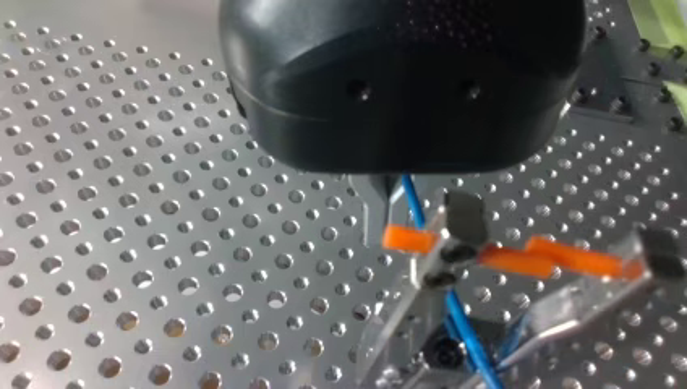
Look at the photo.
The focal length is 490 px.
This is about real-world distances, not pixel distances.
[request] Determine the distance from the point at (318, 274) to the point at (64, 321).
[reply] Close to 110 mm.
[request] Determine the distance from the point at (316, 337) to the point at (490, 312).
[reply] Close to 86 mm.
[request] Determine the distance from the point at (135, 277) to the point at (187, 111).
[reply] Close to 106 mm.
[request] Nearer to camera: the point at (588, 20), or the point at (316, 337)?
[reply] The point at (316, 337) sits closer.
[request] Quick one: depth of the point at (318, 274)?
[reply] Close to 238 mm.
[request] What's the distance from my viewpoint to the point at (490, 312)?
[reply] Its depth is about 241 mm.
